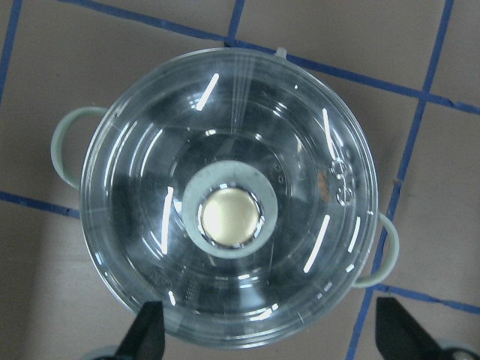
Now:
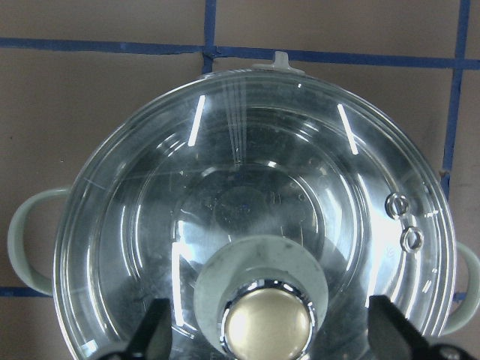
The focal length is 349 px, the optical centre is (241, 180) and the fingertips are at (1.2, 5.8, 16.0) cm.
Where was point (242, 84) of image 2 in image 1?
[251, 60]
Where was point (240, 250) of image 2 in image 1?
[222, 169]
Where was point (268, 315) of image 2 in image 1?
[232, 206]
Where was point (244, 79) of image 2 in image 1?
[254, 57]
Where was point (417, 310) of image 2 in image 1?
[342, 249]
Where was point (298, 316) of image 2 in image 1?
[252, 213]
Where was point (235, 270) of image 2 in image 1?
[217, 182]
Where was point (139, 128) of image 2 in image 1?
[168, 75]
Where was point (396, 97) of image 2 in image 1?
[369, 111]
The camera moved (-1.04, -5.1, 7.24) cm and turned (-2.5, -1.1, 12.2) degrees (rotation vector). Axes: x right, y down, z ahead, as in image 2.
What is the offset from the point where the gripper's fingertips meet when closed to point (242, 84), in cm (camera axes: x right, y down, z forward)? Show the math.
In image 1: (251, 60)
Lens distortion: small
With the camera's turn undone = (251, 60) rotated by (2.5, 1.1, -12.2) degrees = (230, 43)
Parallax in y = 43 - 84 = -41 px
Pixels from centre = 43 - 180 = -137 px
Depth = (focal length * move down - pixels from centre * move ahead) / parallax = (349 * (-5.1) - (-137) * 7.24) / (-41) = (-1779.9 - (-991.88)) / (-41) = -788.02 / (-41) = 19.2 cm
Right of the camera = (x - centre x) * depth / focal length = (242 - 241) * 19.2 / 349 = 0.1 cm
Down from the camera = (y - centre y) * depth / focal length = (84 - 180) * 19.2 / 349 = -5.3 cm
Offset = (right, down, depth) - fingertips = (0.1, -5.3, 19.2) - (1.2, 5.8, 16.0) = (-1.1, -11.1, 3.2) cm
If I closed now, would that point be between the fingertips? no
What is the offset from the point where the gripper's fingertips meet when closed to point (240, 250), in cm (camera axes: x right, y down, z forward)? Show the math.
In image 1: (222, 169)
Lens distortion: small
With the camera's turn undone = (222, 169) rotated by (2.5, 1.1, -12.2) degrees = (225, 157)
Parallax in y = 157 - 250 = -93 px
Pixels from centre = 157 - 180 = -23 px
Depth = (focal length * move down - pixels from centre * move ahead) / parallax = (349 * (-5.1) - (-23) * 7.24) / (-93) = (-1779.9 - (-166.52)) / (-93) = -1613.38 / (-93) = 17.3 cm
Right of the camera = (x - centre x) * depth / focal length = (240 - 241) * 17.3 / 349 = 0.0 cm
Down from the camera = (y - centre y) * depth / focal length = (250 - 180) * 17.3 / 349 = 3.5 cm
Offset = (right, down, depth) - fingertips = (0.0, 3.5, 17.3) - (1.2, 5.8, 16.0) = (-1.2, -2.3, 1.3) cm
If I closed now, would that point be between the fingertips? no
